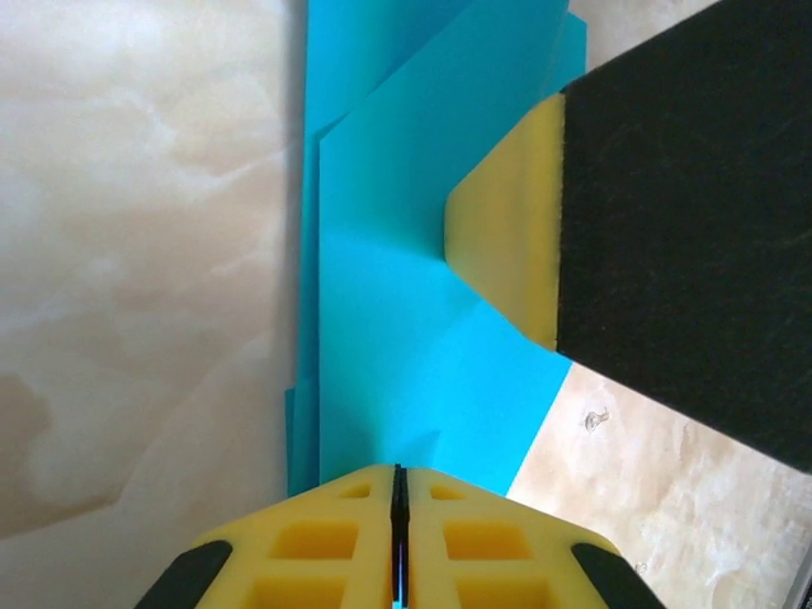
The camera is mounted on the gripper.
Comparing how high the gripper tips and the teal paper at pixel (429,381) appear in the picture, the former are lower.
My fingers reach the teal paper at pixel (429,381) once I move 0 in right, 0 in up and 1 in forward.
